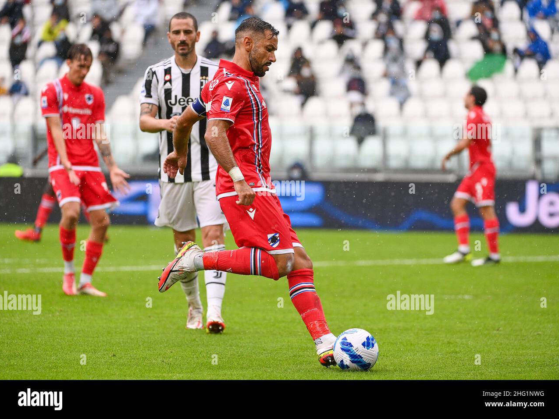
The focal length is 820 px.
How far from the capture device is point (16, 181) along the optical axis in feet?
48.3

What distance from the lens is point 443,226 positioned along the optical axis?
50.7 feet

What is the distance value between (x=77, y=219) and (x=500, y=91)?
1286cm

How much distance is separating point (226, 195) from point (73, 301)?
305 cm

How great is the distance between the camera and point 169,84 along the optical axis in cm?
628

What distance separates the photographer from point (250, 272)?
487 centimetres

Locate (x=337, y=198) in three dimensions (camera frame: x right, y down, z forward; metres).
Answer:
(1.08, -0.21, 15.15)

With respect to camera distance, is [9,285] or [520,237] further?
[520,237]

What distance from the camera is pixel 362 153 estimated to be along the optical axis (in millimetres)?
15560

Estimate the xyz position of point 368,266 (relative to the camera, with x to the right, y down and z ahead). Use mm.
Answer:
(1143, 738, 10560)

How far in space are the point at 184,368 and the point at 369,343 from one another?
1.06 m

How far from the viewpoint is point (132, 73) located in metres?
18.8

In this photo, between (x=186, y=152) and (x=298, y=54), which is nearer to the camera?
(x=186, y=152)

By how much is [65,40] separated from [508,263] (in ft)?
39.1

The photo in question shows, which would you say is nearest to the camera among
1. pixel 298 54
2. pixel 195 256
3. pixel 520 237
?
pixel 195 256

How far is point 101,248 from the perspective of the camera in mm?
7867

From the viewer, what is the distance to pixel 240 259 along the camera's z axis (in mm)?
4840

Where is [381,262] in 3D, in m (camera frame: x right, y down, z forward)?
(1.37, 0.71, 11.05)

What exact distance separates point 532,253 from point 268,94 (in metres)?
7.29

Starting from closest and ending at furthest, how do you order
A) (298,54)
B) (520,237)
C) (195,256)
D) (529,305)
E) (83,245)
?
(195,256)
(529,305)
(83,245)
(520,237)
(298,54)

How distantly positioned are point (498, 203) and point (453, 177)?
0.96 meters

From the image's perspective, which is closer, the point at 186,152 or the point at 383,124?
the point at 186,152

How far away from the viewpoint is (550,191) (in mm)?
14983
